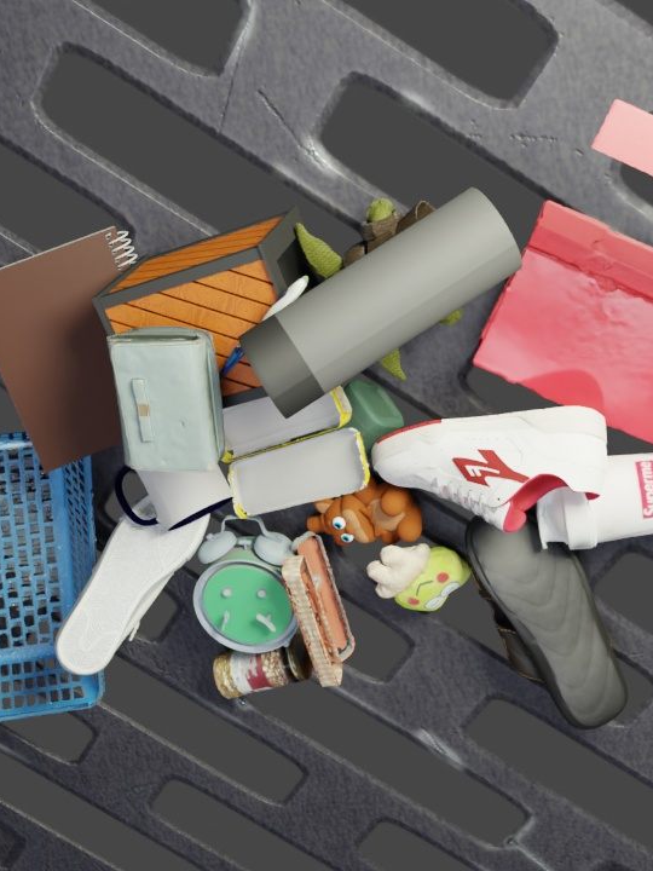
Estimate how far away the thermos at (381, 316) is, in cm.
95.1
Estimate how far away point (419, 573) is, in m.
1.175
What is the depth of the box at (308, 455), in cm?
113.1
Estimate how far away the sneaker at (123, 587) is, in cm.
122.4
